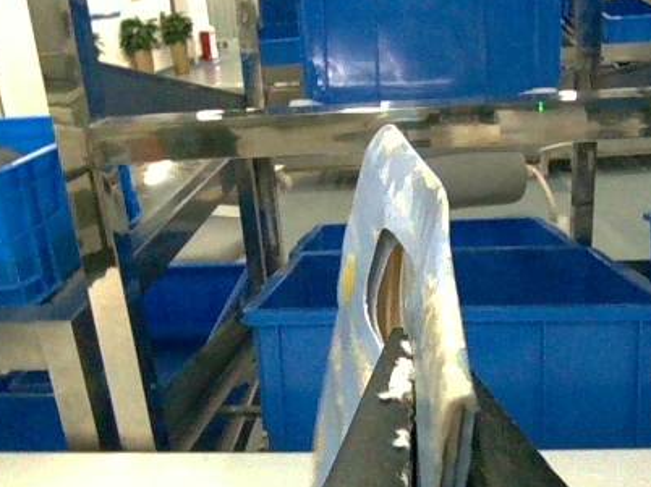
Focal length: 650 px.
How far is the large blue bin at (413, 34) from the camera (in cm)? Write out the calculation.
Physical size ~ 31.9 cm
Edges: (306, 42), (559, 24)
Size in pixels = sqrt((559 - 306)**2 + (42 - 24)**2) = 254 px
Distance = focal length * physical size / size in pixels = 650 * 31.9 / 254 = 81.6 cm
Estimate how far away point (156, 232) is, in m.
0.881
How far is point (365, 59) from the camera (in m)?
0.835
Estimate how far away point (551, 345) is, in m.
0.688
